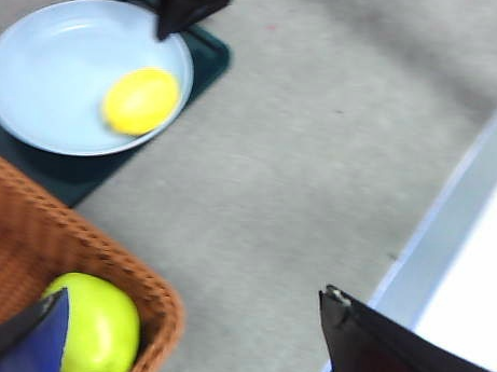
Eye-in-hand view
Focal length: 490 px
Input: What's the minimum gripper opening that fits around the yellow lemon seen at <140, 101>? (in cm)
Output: 8.0 cm
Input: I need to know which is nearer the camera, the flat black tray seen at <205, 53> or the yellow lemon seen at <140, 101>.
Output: The yellow lemon
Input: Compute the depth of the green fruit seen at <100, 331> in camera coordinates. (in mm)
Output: 324 mm
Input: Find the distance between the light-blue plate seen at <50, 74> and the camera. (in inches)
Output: 20.6 in
